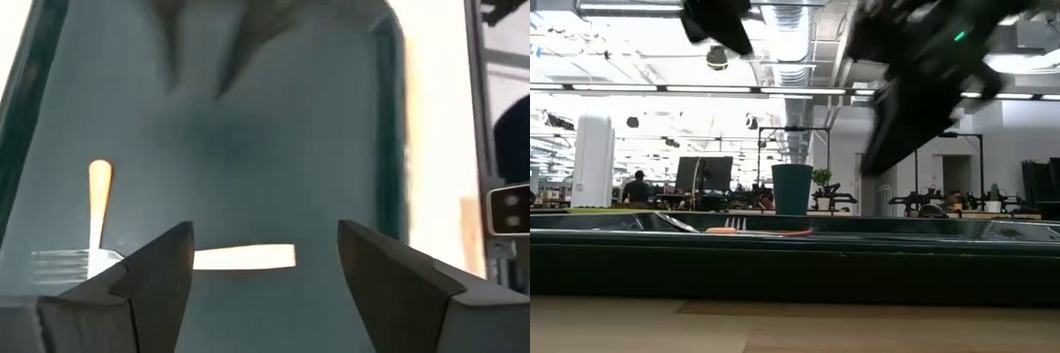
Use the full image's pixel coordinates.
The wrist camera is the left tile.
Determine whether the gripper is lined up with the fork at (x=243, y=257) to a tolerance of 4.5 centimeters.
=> No.
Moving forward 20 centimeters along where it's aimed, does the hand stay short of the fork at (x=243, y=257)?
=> No.
